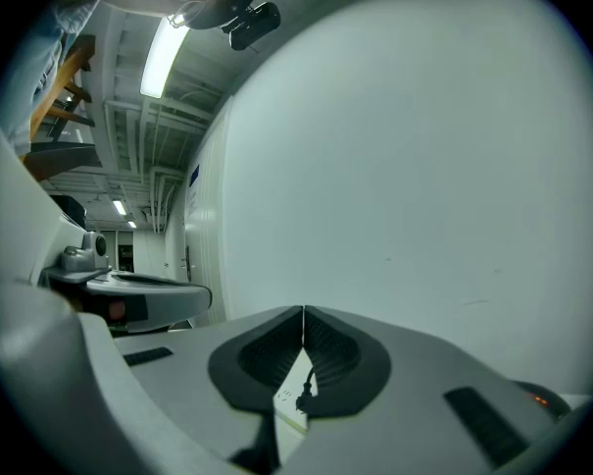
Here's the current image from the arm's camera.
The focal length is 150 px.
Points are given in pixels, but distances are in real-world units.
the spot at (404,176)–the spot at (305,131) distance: 26.8 cm.
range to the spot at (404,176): 20.0 cm.
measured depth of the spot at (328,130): 28.8 cm.
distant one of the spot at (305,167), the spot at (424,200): The spot at (305,167).
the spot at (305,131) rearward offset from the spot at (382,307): 10.2 cm.
